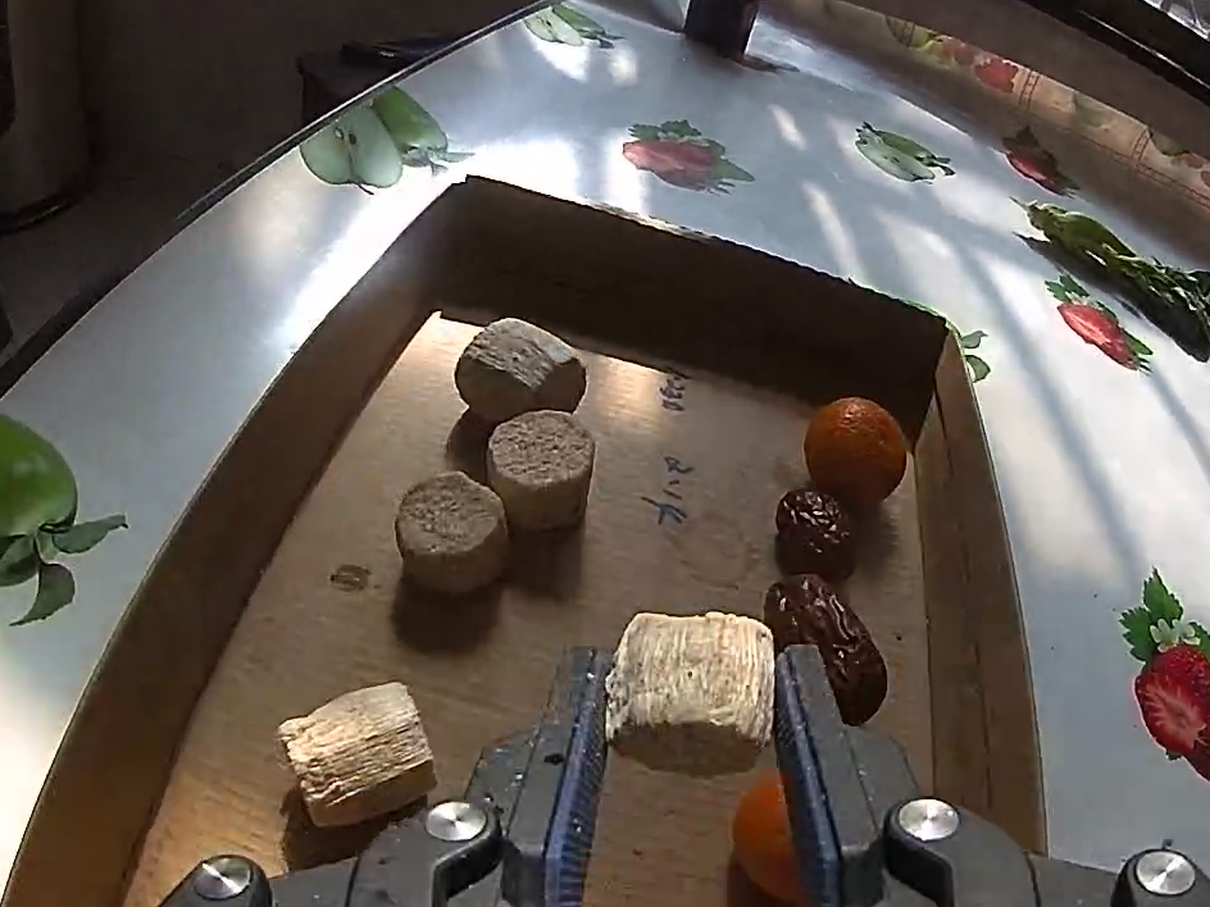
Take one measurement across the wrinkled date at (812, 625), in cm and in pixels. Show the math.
True size ≈ 4.2 cm
Opposite edges: (773, 584), (882, 700)
Size in pixels = √((882 - 773)² + (700 - 584)²) = 159 px
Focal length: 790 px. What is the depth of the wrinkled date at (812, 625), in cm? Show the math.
Distance from the camera = focal length × true size / size in pixels = 790 × 4.2 / 159 = 20.9 cm
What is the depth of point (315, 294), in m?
0.261
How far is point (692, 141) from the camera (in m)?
0.435
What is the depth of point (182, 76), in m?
1.324
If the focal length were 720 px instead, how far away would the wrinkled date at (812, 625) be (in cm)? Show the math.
Distance from the camera = focal length × true size / size in pixels = 720 × 4.2 / 159 = 19.0 cm
